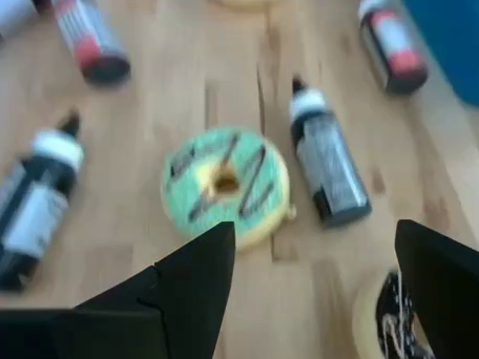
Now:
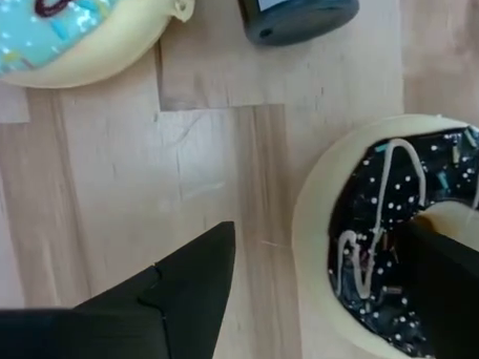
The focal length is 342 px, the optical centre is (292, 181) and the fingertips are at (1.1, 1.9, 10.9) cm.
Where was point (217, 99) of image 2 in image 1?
[303, 257]
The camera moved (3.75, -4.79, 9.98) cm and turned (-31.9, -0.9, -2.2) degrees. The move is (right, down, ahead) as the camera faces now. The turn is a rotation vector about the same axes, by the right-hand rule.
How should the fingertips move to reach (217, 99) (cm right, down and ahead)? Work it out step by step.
Same point in image 1: (303, 257)
Lens distortion: small
With the camera's turn undone = (303, 257) rotated by (31.9, 0.9, 2.2) degrees = (310, 61)
Disparity in x = 310 - 217 = 93 px
Pixels from centre = 310 - 292 = 18 px
Depth = (focal length * move right - pixels from centre * move ahead) / disparity = (342 * 3.75 - 18 * 9.98) / 93 = (1282.5 - 179.64) / 93 = 1102.86 / 93 = 11.9 cm
Right of the camera = (x - centre x) * depth / focal length = (217 - 292) * 11.9 / 342 = -2.6 cm
Down from the camera = (y - centre y) * depth / focal length = (99 - 181) * 11.9 / 342 = -2.9 cm
From the fingertips = (right, down, depth) - fingertips = (-2.6, -2.9, 11.9) - (1.1, 1.9, 10.9) = (-3.7, -4.8, 1.0) cm
Between the fingers? no
